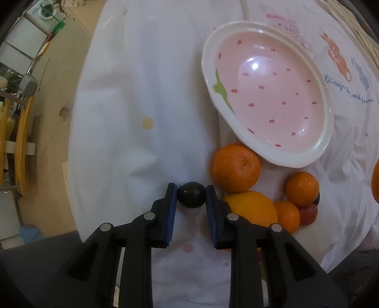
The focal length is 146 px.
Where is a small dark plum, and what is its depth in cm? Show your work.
Position in the image: (191, 194)
Edges: (191, 181), (191, 208)
Apparent size = 208 − 181 = 27 px
Real size ≈ 2.3 cm
Distance = focal length × real size / apparent size = 146 × 2.3 / 27 = 12.4 cm
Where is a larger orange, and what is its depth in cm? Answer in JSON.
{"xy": [253, 208], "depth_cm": 10.1}
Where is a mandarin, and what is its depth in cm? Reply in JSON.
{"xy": [236, 167], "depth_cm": 11.3}
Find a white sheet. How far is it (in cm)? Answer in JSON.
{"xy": [133, 99], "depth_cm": 11.7}
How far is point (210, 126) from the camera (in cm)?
13.8
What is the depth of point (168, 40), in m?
0.14
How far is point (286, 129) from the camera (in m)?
0.15
